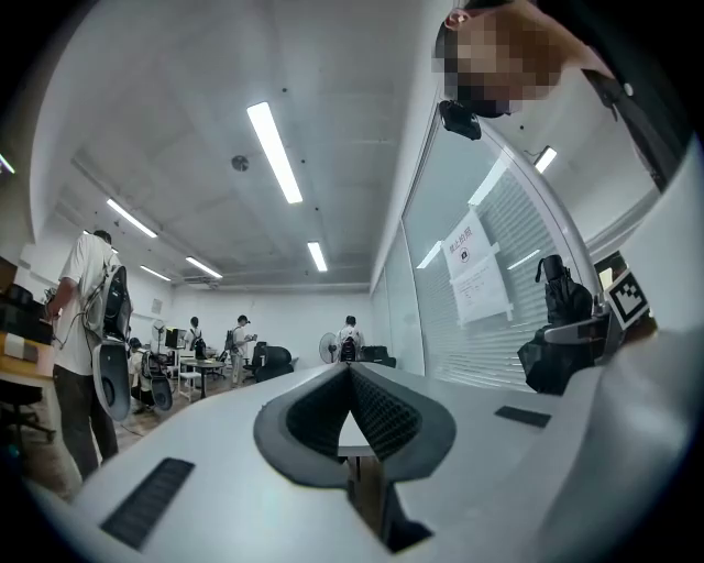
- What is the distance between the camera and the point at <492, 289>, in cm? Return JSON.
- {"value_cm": 52}
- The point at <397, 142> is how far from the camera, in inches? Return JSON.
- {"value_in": 55}
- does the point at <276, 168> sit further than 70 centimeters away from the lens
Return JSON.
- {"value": true}
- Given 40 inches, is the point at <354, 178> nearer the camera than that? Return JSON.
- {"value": false}
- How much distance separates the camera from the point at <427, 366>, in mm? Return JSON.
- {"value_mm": 1094}
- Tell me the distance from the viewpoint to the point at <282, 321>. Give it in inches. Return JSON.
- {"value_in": 183}
